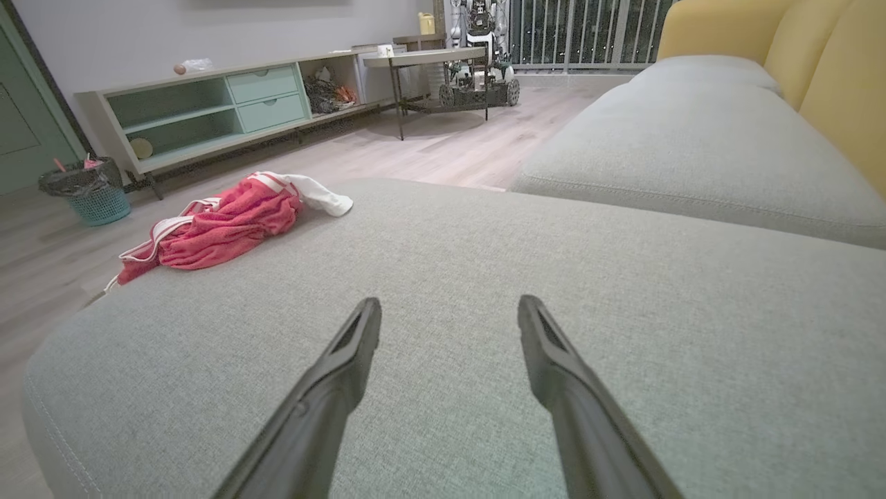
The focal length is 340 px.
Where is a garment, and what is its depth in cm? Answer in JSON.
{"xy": [223, 226], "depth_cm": 35.5}
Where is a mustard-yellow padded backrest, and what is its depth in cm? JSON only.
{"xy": [810, 18], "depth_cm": 119.5}
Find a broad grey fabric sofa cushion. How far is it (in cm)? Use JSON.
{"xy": [721, 316], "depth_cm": 22.2}
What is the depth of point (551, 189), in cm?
58.6
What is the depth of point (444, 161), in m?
1.81
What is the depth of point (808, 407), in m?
0.17
